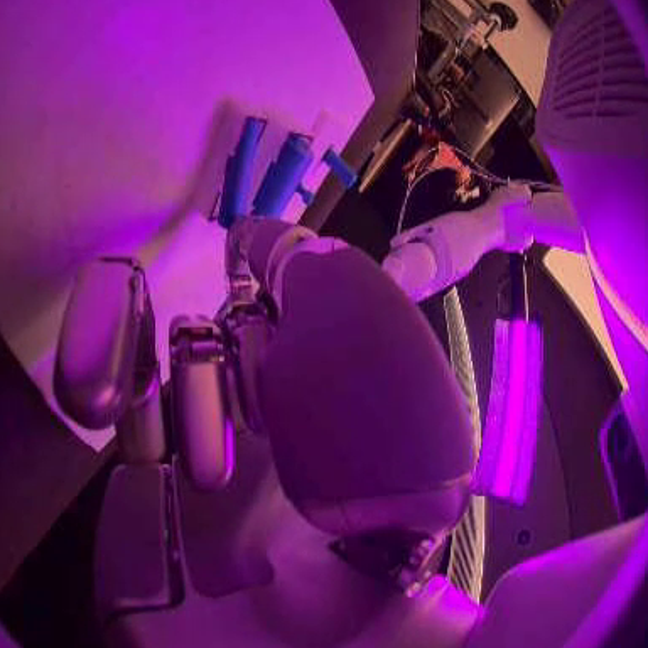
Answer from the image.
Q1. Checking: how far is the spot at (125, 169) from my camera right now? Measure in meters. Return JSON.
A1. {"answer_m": 0.055}

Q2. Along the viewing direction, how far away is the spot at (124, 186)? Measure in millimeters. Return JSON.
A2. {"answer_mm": 58}

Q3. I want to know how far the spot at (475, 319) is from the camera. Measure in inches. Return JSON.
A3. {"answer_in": 93.2}

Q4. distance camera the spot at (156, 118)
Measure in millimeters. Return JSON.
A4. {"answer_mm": 53}

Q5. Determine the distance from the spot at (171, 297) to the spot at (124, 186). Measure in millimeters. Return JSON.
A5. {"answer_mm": 103}

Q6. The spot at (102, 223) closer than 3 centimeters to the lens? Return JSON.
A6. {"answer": false}

